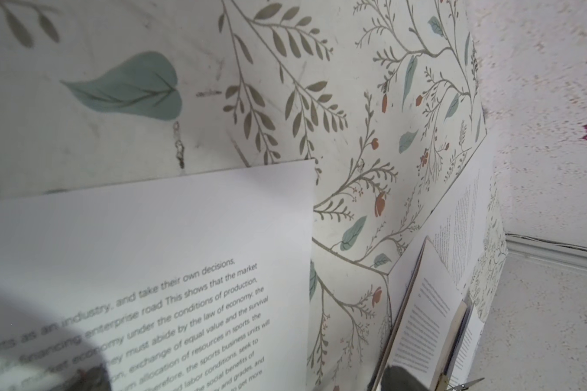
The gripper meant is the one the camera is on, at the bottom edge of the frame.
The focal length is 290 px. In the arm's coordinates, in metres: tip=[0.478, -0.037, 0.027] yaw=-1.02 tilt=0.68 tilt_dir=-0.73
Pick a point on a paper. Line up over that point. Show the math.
Paper: at (154, 278)
Going straight down, the gripper lands at: (195, 327)
Gap right in the picture ≈ -0.015 m
Gap up in the picture ≈ 0.026 m
Picture right, in the arm's axes = (cos(yaw), sin(yaw)) = (cos(-1.02), sin(-1.02)) = (0.523, -0.852)
Picture up, in the arm's axes = (-sin(yaw), cos(yaw)) = (0.852, 0.523)
Move = gap right × picture right + gap up × picture up = -0.015 × (0.523, -0.852) + 0.026 × (0.852, 0.523) = (0.014, 0.026) m
Target = tip + move = (0.478, -0.037) + (0.014, 0.026) = (0.492, -0.011) m
Distance to move = √(0.014² + 0.026²) = 0.030 m
Lined up before moving (within 0.02 m)? 0.030 ≥ 0.02, so no
